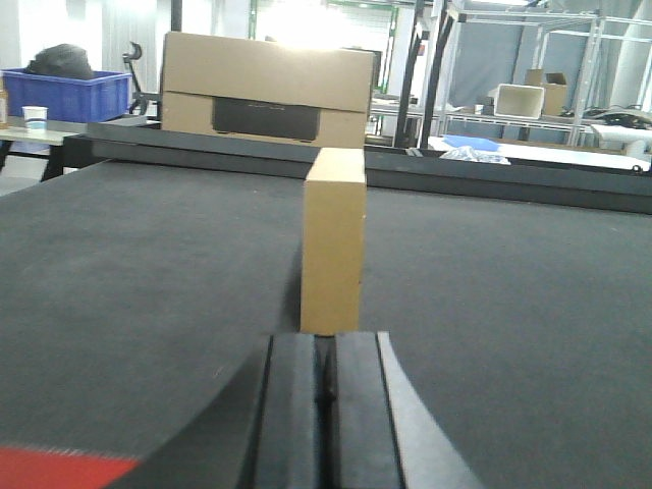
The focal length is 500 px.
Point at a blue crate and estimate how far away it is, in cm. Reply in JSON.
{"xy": [71, 92], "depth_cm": 176.5}
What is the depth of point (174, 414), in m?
0.350
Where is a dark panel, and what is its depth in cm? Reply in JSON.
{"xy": [266, 119], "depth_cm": 111.7}
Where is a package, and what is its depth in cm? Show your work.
Position in the image: (333, 246)
Endpoints: (303, 241), (363, 243)
Apparent size = √((363 − 303)² + (243 − 241)²) = 60 px
Real size ≈ 5.0 cm
Distance = focal length × real size / apparent size = 500 × 5.0 / 60 = 41.7 cm
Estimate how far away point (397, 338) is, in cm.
48.5
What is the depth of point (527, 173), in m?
1.096
